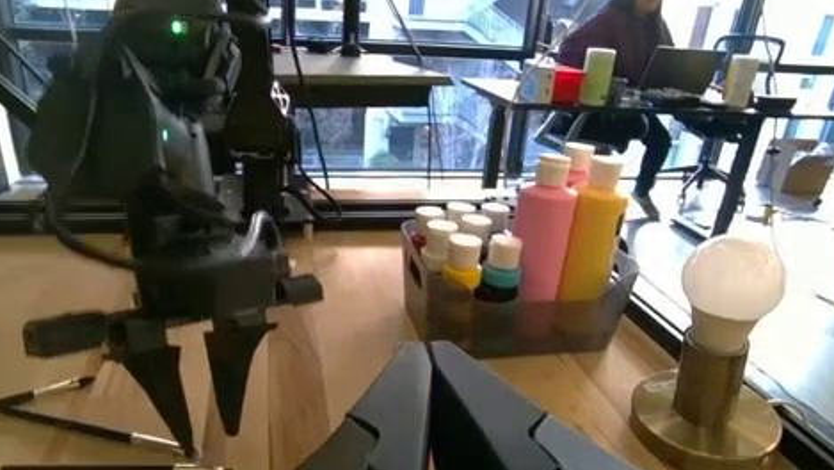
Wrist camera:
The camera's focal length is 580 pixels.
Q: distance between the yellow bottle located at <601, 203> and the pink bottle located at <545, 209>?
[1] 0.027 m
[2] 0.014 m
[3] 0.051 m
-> 3
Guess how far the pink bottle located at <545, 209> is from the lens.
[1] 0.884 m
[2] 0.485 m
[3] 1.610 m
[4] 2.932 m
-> 2
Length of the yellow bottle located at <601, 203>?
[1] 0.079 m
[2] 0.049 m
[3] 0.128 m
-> 3
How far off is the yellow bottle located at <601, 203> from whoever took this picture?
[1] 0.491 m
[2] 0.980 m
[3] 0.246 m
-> 1
